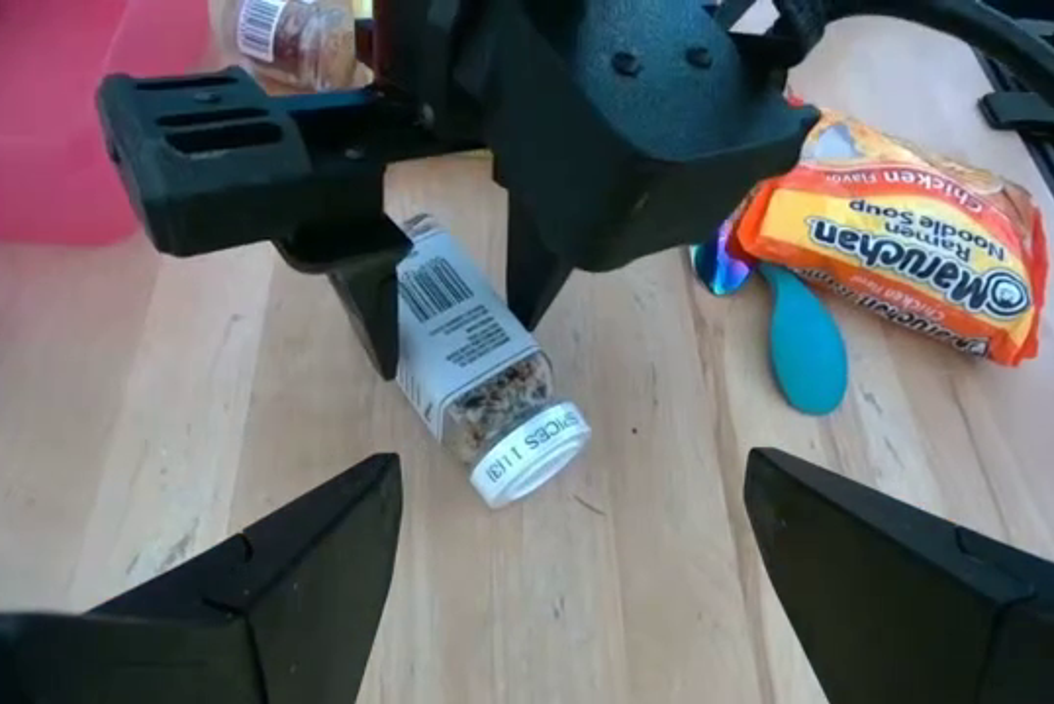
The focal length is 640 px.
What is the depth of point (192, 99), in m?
0.138
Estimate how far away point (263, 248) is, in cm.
27.9
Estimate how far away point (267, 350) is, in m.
0.257
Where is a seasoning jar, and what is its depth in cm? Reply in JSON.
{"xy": [473, 371], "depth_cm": 21.3}
